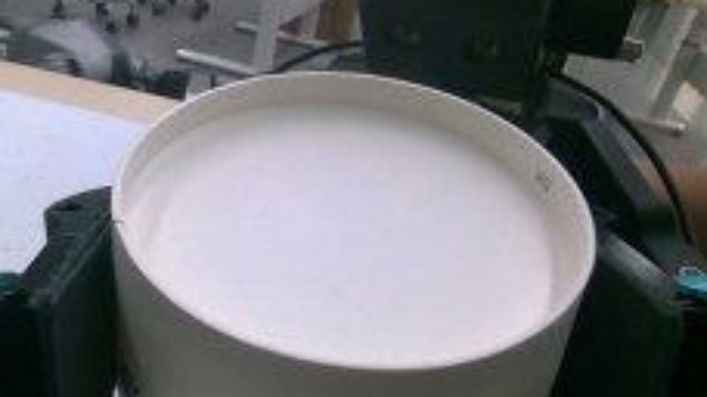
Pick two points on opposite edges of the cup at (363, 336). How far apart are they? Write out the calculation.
Physical size: about 5.5 cm
Endpoints: (119, 336), (569, 336)
Size in pixels = 569 - 119 = 450 px
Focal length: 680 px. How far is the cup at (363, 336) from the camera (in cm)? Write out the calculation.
Depth = focal length * physical size / size in pixels = 680 * 5.5 / 450 = 8.3 cm
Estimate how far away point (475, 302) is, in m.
0.08
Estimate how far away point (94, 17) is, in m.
3.14
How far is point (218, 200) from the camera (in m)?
0.10
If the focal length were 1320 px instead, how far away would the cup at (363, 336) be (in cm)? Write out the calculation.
Depth = focal length * physical size / size in pixels = 1320 * 5.5 / 450 = 16.1 cm
